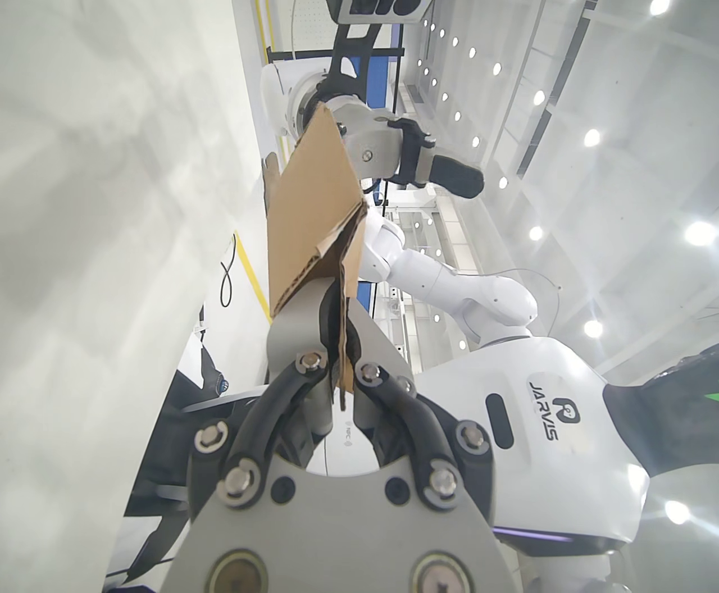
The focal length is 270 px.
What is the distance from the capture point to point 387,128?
0.628 ft

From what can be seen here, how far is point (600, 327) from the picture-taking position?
3.67 metres

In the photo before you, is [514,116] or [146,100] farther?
[514,116]

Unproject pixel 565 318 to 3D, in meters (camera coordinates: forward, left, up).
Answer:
(4.186, -3.580, -0.269)

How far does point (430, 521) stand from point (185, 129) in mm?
411

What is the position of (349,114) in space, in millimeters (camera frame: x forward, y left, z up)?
(205, -4, 146)

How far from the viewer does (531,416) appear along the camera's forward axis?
0.32m

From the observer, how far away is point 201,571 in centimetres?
4.6

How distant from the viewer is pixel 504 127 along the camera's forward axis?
491.9 centimetres

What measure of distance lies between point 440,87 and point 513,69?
2.22 m

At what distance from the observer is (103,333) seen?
0.692ft

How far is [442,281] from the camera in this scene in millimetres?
550

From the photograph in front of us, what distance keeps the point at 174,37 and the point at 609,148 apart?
5.10 metres

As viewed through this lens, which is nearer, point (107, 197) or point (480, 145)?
point (107, 197)

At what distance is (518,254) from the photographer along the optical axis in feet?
16.27

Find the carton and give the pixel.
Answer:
[310,214]

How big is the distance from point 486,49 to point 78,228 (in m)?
7.41

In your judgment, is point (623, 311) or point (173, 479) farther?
point (623, 311)
